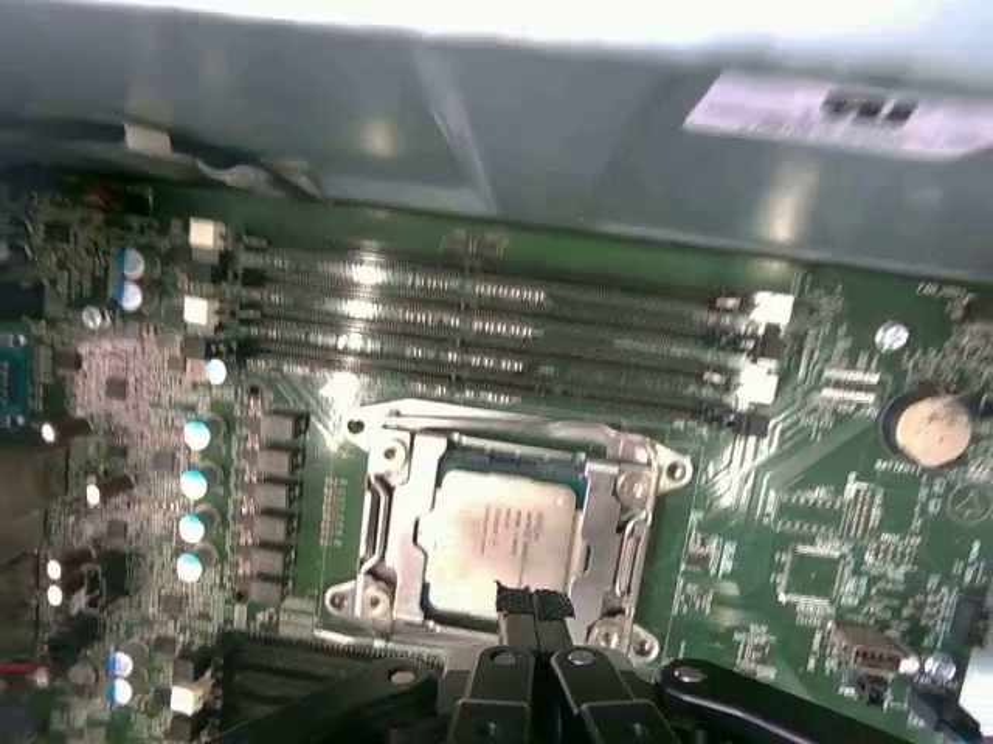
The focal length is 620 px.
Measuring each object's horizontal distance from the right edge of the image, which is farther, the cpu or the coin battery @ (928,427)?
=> the cpu
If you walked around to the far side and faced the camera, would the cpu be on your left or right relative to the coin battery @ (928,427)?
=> right
